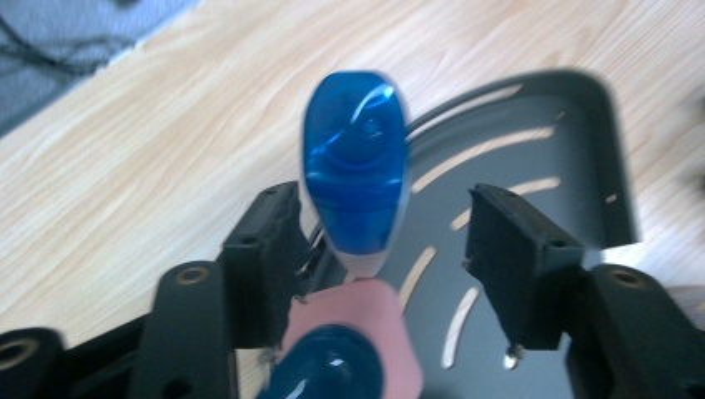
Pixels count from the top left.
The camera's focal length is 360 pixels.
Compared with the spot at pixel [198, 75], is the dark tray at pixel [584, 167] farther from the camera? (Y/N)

N

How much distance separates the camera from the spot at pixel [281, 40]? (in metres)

0.315

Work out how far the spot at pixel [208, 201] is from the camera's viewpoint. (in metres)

0.282

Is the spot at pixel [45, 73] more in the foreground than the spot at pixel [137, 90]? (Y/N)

N

